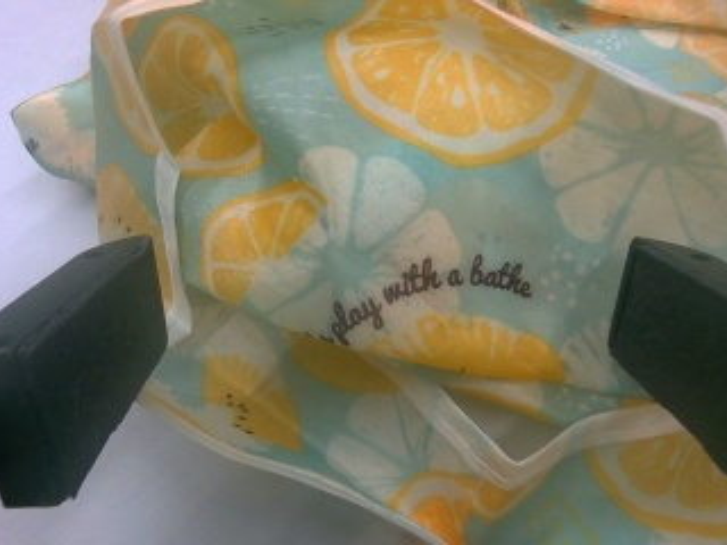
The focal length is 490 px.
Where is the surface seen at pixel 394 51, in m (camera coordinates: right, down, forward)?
(0.006, -0.046, 0.103)

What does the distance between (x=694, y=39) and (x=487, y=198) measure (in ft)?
0.47

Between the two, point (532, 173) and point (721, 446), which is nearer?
point (721, 446)

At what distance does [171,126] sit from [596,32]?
0.520 ft

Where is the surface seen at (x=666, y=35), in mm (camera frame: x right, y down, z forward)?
(112, -88, 183)

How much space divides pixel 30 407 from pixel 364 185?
6.5cm

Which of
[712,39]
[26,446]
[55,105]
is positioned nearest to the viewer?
[26,446]

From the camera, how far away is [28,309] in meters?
0.07

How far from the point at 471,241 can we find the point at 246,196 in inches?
1.93

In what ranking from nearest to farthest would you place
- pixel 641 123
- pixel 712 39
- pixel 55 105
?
pixel 641 123, pixel 55 105, pixel 712 39

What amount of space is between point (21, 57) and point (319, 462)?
0.700 ft

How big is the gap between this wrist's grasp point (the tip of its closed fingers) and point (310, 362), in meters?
0.03

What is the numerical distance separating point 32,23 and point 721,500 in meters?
0.29

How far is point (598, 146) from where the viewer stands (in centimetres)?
10.1

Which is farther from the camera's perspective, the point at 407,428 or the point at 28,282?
the point at 28,282

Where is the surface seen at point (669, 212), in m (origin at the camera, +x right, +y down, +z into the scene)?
(0.054, -0.011, 0.088)

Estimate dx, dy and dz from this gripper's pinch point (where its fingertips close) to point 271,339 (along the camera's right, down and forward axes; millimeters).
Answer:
(-24, 20, 5)

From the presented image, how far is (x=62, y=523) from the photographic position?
111 mm

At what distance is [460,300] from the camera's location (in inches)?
3.89

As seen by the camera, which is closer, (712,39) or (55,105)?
(55,105)

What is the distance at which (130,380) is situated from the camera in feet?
0.26

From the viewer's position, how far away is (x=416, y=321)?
3.85 inches

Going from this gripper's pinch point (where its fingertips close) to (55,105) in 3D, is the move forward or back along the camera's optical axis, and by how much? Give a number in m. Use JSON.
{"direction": "forward", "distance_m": 0.030}

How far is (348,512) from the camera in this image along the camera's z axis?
11.0 centimetres

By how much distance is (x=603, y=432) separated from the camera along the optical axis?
0.321ft

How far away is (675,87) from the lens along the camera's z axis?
165mm

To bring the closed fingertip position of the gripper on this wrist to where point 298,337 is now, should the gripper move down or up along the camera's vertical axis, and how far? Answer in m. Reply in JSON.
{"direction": "down", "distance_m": 0.019}
